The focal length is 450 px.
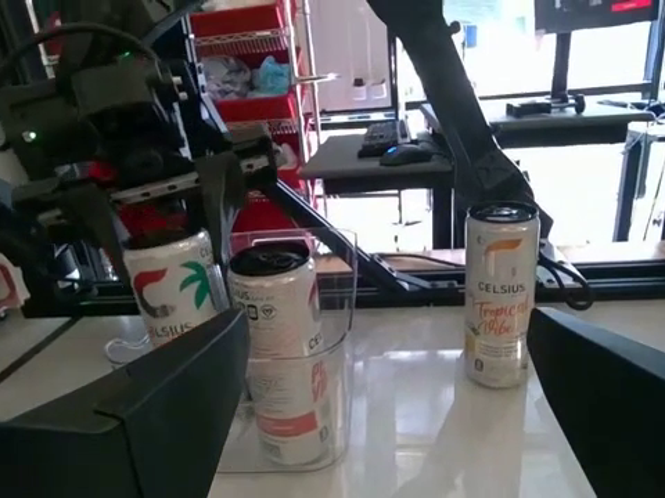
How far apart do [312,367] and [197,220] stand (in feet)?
0.433

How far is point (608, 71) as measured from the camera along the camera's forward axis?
2.828 m

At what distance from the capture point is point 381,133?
4.099 ft

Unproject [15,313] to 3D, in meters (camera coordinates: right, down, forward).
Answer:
(-0.447, 0.091, 0.647)

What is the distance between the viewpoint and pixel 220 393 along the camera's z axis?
0.089m

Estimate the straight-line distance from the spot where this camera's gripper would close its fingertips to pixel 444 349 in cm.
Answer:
37.3

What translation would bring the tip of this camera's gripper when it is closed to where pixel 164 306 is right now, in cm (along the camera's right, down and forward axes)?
(-11.9, 1.7, 17.1)

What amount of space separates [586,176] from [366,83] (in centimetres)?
140.8

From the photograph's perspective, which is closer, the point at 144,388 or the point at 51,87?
the point at 144,388

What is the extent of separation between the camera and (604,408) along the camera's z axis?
77 millimetres

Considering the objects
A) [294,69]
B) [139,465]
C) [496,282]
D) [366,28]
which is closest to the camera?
[139,465]

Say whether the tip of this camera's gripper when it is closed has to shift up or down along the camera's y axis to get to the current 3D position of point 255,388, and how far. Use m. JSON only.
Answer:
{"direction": "down", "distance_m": 0.076}

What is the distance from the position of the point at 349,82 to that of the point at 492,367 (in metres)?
2.412

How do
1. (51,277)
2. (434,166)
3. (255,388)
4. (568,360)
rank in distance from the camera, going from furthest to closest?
(434,166) → (51,277) → (255,388) → (568,360)

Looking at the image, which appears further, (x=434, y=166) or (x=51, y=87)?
(x=434, y=166)

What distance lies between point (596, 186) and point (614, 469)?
2899mm

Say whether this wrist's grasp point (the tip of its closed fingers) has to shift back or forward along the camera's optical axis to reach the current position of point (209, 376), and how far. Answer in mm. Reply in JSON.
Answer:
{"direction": "back", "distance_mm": 25}

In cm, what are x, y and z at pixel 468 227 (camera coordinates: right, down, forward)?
(11.3, -1.8, 36.4)

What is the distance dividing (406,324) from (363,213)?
2274 millimetres

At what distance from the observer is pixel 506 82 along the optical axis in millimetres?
2524

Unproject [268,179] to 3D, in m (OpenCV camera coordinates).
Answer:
(-0.051, -0.056, 0.363)

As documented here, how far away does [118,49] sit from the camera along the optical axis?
1.087 ft

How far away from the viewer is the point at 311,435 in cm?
31.4

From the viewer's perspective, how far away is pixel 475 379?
0.400 metres

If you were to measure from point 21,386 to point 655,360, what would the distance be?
567 mm

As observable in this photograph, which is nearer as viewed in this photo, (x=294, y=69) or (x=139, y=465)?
(x=139, y=465)

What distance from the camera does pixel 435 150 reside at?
3.351ft
